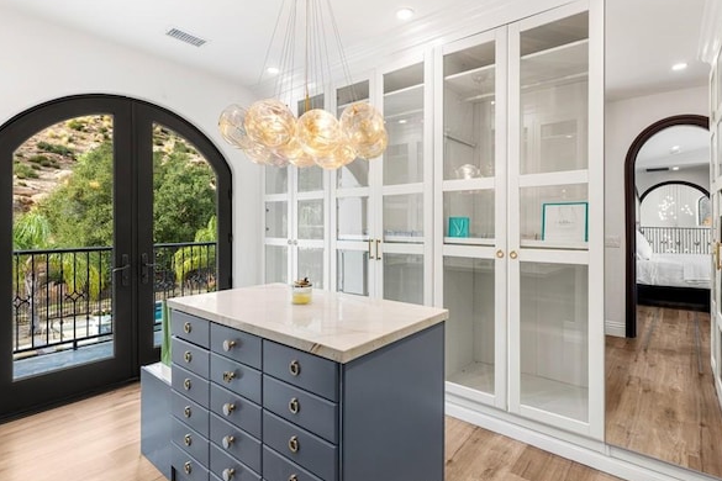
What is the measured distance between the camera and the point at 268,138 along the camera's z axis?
1734 mm

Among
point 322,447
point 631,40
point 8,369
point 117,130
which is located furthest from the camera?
point 117,130

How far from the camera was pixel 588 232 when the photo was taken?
2257 mm

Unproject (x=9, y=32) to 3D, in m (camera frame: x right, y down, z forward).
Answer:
(-2.40, -1.42, 2.69)

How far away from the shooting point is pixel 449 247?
2809mm

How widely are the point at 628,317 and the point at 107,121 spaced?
13.1ft

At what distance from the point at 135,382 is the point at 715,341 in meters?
4.05

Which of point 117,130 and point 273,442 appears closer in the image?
point 273,442

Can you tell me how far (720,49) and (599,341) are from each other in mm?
1559

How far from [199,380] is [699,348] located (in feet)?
8.06

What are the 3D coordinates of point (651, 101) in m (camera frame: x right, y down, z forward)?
(1.51, -0.72, 2.04)

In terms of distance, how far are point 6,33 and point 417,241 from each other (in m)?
3.18

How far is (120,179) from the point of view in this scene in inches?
130

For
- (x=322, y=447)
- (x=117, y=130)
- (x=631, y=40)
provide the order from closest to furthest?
1. (x=322, y=447)
2. (x=631, y=40)
3. (x=117, y=130)

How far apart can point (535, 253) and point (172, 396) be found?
2.23 meters

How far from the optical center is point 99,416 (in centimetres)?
283

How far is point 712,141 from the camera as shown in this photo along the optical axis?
1897 mm

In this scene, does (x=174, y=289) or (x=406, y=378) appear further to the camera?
(x=174, y=289)

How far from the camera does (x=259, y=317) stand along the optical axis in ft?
5.42

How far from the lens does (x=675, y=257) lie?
204 cm

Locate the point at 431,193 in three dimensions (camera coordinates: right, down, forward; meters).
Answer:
(0.51, -0.35, 2.87)

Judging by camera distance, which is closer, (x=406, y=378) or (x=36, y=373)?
(x=406, y=378)

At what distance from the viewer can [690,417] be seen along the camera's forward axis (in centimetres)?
202
